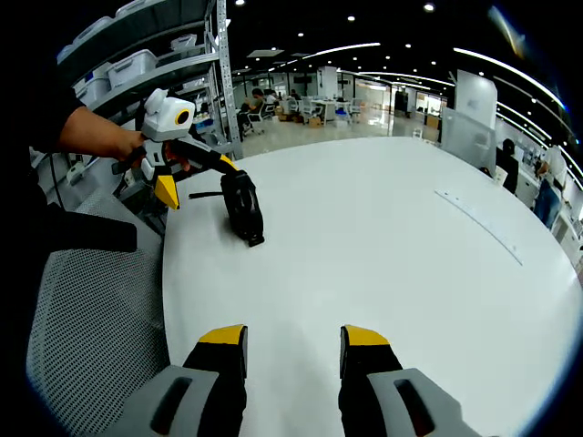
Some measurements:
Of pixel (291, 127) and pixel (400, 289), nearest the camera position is pixel (400, 289).
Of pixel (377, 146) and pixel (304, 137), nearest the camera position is pixel (377, 146).
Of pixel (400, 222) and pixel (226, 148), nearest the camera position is pixel (400, 222).
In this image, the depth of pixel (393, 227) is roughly 277 mm.
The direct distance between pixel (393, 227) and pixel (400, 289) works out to 114 mm.
